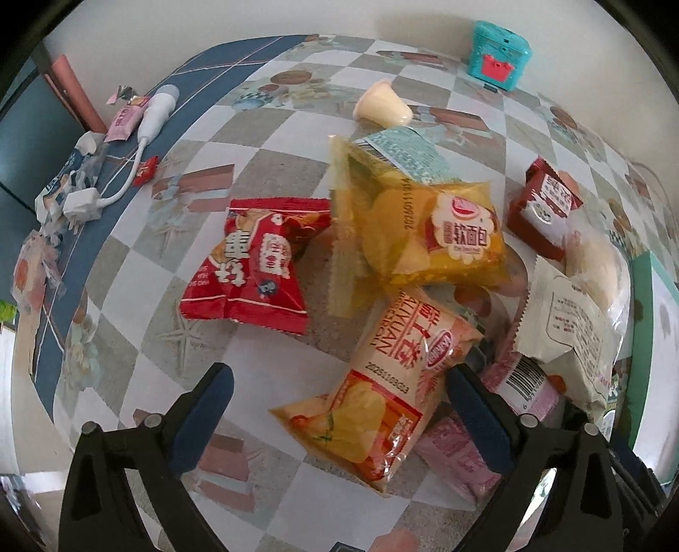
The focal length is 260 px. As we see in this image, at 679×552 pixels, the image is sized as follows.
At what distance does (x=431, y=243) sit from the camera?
0.095 metres

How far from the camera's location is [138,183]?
0.599 ft

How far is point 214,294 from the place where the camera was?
0.114 m

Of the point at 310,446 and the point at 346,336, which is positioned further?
the point at 346,336

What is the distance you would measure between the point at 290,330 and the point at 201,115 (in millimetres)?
281

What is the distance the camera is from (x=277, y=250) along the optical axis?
0.111 m

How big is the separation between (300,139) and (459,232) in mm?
159

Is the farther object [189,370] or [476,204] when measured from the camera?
[189,370]

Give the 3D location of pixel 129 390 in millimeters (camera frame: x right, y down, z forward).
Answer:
(-151, 70, 133)

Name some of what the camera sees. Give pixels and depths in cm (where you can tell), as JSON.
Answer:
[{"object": "jelly cup", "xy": [382, 106], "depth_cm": 16.3}, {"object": "dark red packet", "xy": [543, 204], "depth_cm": 13.3}, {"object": "teal toy box", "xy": [499, 55]}, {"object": "yellow bread packet", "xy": [425, 229], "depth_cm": 9.4}]

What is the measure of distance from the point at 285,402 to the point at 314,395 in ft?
0.053

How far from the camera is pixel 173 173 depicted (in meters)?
0.190

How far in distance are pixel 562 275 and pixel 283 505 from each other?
202mm

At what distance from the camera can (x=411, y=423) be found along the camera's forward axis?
0.096 meters

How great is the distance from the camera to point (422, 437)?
10.6cm

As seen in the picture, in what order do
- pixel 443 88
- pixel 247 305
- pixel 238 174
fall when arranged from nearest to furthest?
pixel 247 305 → pixel 238 174 → pixel 443 88

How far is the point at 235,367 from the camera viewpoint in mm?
137

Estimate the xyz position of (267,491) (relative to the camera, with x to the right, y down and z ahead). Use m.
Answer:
(-0.041, 0.115, 0.114)
